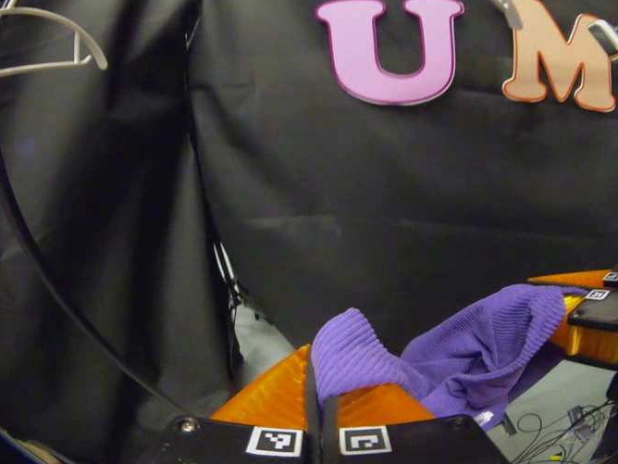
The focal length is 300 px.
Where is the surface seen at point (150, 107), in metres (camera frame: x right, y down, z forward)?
(-0.333, -0.283, 0.497)

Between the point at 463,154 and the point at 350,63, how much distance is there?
0.278 m

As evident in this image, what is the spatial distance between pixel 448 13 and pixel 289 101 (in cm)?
36.3

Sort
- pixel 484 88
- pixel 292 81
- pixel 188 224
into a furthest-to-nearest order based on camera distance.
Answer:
pixel 188 224 > pixel 292 81 > pixel 484 88

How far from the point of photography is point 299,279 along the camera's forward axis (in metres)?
0.651

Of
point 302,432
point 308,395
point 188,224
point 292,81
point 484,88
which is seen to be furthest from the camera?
point 188,224

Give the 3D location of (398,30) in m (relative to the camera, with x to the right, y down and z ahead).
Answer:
(0.157, -0.408, 0.394)

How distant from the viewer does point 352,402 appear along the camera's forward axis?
0.092 meters

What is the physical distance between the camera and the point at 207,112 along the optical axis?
0.574 m

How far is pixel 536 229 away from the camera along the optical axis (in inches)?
17.72

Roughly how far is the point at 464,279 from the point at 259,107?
0.573 metres

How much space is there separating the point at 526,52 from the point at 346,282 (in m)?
0.637

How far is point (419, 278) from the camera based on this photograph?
1.851 ft

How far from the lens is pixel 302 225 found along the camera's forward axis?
601mm

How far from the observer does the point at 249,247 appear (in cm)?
66.1

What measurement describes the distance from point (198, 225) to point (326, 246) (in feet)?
0.957

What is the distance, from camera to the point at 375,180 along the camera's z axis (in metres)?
0.523

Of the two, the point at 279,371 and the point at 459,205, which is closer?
the point at 279,371

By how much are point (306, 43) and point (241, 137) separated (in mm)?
255

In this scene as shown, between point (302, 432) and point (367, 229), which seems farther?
point (367, 229)

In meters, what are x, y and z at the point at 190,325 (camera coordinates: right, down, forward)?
(-0.276, 0.249, 0.617)

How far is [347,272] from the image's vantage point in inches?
23.86

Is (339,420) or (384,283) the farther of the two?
(384,283)
